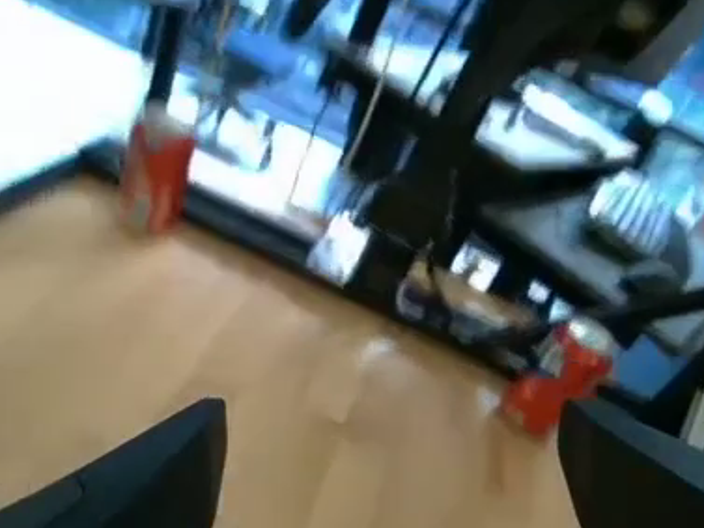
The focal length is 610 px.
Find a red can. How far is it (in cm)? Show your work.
Location: (579, 346)
Opposite edges: (522, 426), (602, 327)
Size in the image = √((602 − 522)² + (426 − 327)²) = 127 px
Real size ≈ 12.7 cm
Depth = focal length × real size ÷ size in the image = 610 × 12.7 ÷ 127 = 61.0 cm
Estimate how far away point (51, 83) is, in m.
2.80
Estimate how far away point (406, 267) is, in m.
0.69
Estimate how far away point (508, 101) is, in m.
1.17
